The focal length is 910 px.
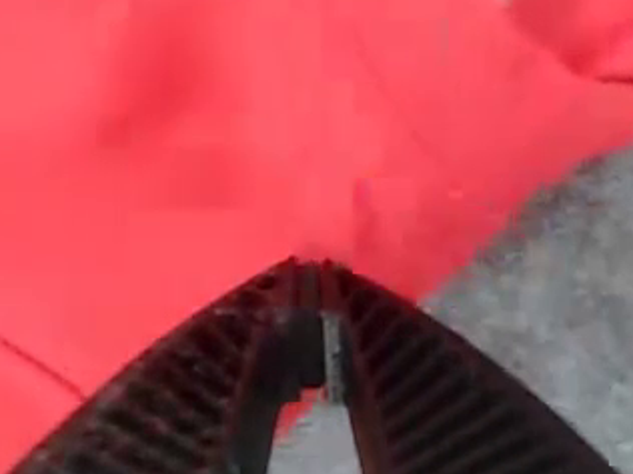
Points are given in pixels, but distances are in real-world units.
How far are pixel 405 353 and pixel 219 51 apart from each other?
0.148 feet

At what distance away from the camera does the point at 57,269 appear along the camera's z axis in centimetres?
13.5

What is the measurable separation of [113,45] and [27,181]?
0.95 inches

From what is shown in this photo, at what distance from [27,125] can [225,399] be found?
0.157 ft

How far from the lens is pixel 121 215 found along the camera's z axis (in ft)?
0.43

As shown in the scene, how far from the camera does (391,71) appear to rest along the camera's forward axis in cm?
11.3

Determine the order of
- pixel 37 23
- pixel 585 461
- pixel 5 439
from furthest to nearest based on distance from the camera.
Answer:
pixel 5 439
pixel 37 23
pixel 585 461

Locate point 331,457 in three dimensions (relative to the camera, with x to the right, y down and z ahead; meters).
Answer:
(0.003, 0.036, 0.152)

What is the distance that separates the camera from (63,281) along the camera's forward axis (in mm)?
136

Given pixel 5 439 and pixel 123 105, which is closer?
pixel 123 105

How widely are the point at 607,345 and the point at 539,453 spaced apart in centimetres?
5.0

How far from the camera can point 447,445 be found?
0.10 m

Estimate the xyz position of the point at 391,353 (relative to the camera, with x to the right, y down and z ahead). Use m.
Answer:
(0.009, 0.014, 0.109)

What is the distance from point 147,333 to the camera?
0.14 m

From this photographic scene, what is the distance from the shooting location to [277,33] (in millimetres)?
115

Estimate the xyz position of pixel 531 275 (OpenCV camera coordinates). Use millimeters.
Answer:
(32, 6, 132)

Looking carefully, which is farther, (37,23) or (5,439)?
(5,439)

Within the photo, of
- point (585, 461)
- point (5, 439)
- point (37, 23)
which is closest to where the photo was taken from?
point (585, 461)

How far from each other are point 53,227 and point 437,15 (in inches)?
2.45

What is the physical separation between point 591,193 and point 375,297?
34mm

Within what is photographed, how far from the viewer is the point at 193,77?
0.12m

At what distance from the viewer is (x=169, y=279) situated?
0.13 metres

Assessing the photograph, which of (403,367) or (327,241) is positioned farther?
(327,241)
